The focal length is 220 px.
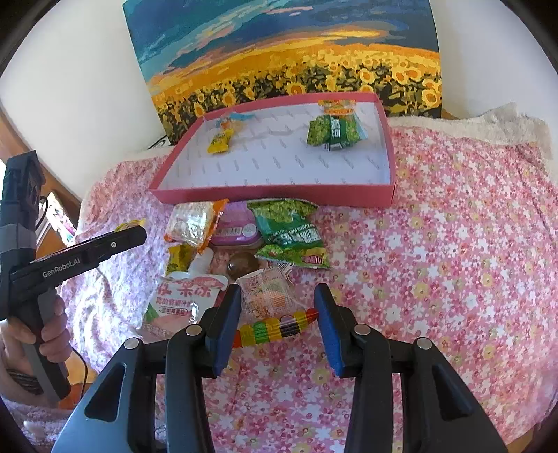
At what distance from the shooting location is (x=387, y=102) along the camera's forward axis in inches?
9.14

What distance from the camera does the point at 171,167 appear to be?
0.886 ft

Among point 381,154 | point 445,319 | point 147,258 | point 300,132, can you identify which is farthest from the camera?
point 300,132

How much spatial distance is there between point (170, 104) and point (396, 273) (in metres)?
0.43

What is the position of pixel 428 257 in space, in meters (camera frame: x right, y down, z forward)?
(0.119, 0.019, 0.142)

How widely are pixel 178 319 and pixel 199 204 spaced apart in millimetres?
104

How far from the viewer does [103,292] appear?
218 mm

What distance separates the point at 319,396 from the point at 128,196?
40.1cm

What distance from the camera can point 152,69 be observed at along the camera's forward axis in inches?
9.99

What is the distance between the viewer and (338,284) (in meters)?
0.16

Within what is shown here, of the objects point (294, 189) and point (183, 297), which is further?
point (294, 189)

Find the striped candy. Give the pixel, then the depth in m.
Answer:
(276, 328), 0.108 m

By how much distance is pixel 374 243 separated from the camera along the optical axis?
0.534 feet

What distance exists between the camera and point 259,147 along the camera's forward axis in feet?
0.85

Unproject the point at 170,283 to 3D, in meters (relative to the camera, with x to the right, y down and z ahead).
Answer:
(-0.086, 0.039, 0.151)

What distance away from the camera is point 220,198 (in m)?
0.21

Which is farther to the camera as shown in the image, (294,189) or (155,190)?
(155,190)

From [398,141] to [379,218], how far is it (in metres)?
0.11
